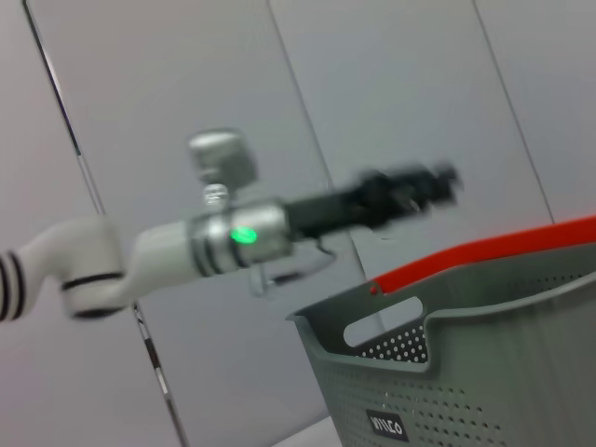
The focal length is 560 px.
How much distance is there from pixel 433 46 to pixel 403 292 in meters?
0.298

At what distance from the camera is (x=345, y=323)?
0.643 m

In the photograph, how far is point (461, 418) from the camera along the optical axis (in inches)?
14.54

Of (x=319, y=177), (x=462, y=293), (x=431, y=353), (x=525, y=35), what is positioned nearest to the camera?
(x=431, y=353)

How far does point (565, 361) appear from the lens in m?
0.308

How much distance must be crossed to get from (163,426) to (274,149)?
1.477 feet

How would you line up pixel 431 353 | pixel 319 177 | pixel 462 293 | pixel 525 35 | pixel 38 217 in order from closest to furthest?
pixel 431 353 < pixel 525 35 < pixel 462 293 < pixel 38 217 < pixel 319 177

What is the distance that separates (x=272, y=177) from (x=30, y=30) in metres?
0.406

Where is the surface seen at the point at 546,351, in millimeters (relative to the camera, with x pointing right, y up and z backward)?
(132, -68, -309)

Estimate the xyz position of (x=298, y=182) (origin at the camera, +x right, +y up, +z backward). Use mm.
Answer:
(-8, 71, -927)

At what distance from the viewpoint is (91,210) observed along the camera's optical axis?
0.810m

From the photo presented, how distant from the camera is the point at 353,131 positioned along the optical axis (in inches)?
33.79

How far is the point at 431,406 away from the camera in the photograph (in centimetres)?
39.2

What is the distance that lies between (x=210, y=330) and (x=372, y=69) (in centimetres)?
44.6

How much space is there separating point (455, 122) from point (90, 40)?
0.541 m

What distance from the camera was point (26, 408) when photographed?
751 mm

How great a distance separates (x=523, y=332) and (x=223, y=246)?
10.23 inches

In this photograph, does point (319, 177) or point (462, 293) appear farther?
point (319, 177)

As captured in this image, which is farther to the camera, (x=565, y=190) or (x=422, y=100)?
(x=422, y=100)

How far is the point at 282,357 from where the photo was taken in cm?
87.8

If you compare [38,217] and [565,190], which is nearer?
[565,190]

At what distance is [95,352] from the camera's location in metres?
0.789

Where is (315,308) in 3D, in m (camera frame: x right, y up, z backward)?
(0.013, -0.093, -0.625)
